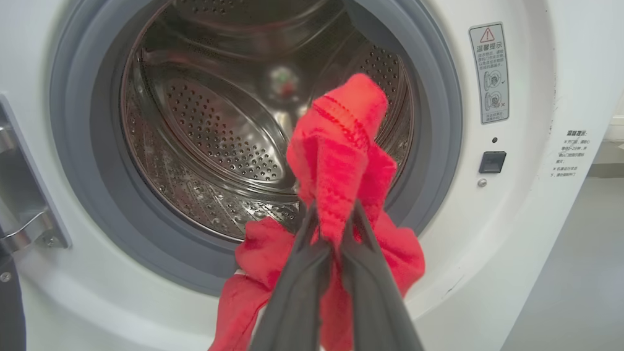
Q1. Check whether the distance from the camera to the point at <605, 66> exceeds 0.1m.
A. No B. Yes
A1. B

